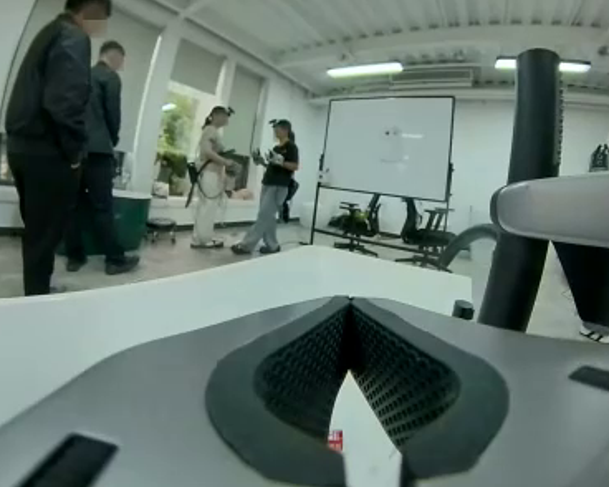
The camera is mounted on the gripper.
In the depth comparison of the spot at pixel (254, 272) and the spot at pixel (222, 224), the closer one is the spot at pixel (254, 272).
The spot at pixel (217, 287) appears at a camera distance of 0.7 m.
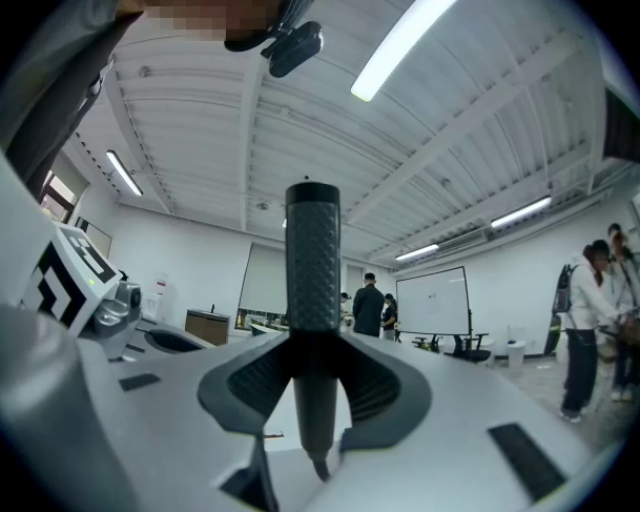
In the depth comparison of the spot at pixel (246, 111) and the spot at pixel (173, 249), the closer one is the spot at pixel (246, 111).
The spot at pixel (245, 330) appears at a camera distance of 3.1 m.
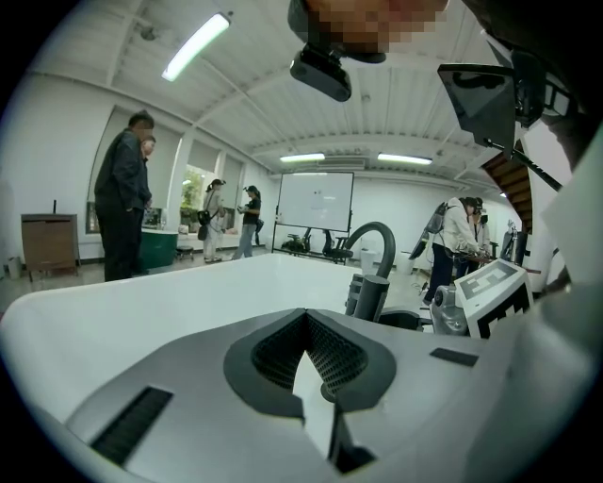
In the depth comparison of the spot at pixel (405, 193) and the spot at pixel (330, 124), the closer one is the spot at pixel (330, 124).
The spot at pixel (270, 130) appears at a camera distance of 2.6 m.
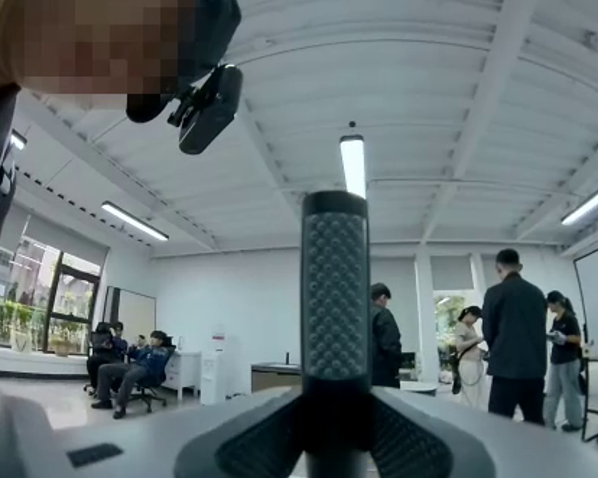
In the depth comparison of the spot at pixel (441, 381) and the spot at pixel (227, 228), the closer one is the spot at pixel (441, 381).
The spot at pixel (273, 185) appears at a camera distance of 2.3 m.
